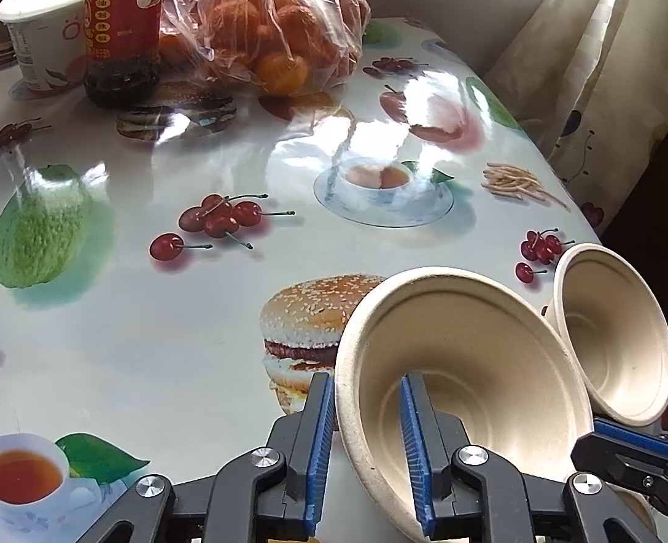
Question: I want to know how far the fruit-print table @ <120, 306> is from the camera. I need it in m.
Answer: 0.166

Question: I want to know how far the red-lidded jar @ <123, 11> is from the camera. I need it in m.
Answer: 0.174

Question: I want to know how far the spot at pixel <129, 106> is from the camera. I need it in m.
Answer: 0.238

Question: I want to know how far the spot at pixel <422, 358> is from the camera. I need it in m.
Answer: 0.170

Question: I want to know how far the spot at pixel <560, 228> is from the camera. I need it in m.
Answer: 0.292

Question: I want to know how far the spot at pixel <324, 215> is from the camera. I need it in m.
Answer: 0.232

